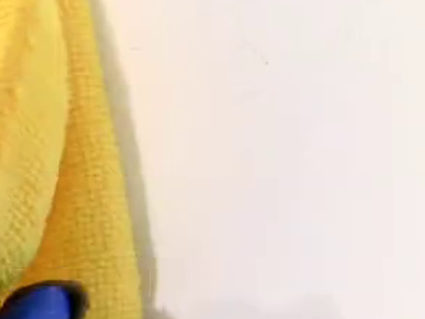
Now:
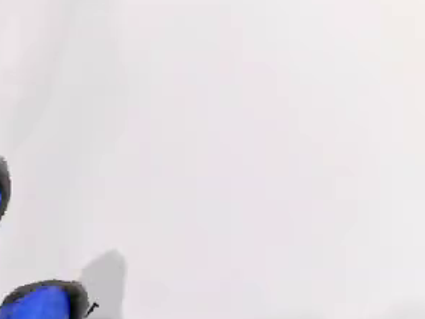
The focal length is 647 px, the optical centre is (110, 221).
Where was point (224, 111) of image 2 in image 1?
[346, 291]
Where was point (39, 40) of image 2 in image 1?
hidden
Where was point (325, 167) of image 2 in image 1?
out of view
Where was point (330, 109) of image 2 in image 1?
out of view
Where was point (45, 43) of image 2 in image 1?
hidden
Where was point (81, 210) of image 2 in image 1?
out of view
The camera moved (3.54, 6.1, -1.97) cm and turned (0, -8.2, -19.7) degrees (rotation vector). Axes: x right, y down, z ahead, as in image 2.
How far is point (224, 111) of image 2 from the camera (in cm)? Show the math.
Same point in image 1: (346, 291)
Lens distortion: small
With the camera's turn undone = (346, 291) rotated by (0, 8.2, 19.7) degrees = (415, 392)
Disparity in y = 392 - 111 = 281 px
Pixels from centre = 392 - 221 = 171 px
Depth = (focal length * move down - pixels from centre * move ahead) / disparity = (647 * 6.1 - 171 * (-1.97)) / 281 = (3946.7 - (-336.87)) / 281 = 4283.57 / 281 = 15.2 cm
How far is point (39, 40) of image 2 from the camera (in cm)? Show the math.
Same point in image 1: hidden, so can't triangulate
Estimated depth: about 20.8 cm
